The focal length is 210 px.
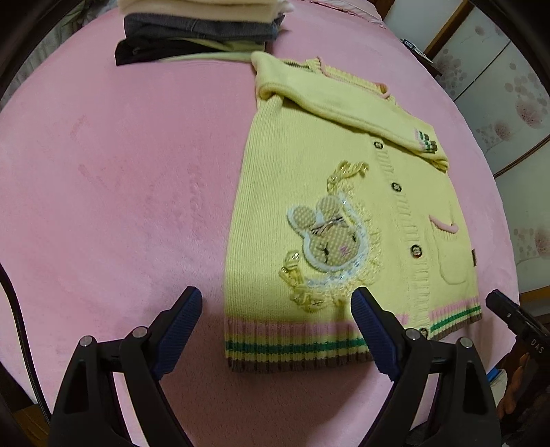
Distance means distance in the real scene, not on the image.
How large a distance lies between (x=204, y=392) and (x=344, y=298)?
0.10 m

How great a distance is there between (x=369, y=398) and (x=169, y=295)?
15.2 centimetres

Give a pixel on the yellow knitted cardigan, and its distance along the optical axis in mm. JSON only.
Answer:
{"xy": [295, 192], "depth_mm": 143}

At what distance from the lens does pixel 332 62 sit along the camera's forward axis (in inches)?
10.47

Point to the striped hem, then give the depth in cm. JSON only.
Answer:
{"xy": [292, 344], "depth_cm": 11.3}

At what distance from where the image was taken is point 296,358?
110mm

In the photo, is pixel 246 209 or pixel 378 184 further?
pixel 378 184

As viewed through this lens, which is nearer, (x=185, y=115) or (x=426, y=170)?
(x=185, y=115)

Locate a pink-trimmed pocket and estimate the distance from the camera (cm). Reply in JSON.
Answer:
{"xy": [450, 254], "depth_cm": 16.3}

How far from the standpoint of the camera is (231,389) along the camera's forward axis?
0.317 ft

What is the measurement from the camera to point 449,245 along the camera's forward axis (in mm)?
168

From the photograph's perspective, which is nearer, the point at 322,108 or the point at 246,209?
the point at 246,209

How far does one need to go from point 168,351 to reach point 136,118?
0.19 metres

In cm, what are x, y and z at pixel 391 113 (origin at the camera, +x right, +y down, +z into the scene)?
(16.8, -17.2, 23.5)

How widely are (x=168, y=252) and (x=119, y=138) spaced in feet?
0.38

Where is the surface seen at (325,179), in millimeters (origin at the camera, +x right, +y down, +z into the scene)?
(39, -40, 154)

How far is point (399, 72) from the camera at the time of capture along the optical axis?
362 mm

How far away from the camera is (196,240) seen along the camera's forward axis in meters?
0.12

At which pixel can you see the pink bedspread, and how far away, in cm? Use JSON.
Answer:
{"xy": [120, 171], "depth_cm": 12.1}

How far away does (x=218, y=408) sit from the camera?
3.54 inches

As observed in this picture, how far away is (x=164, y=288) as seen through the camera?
10.6 cm
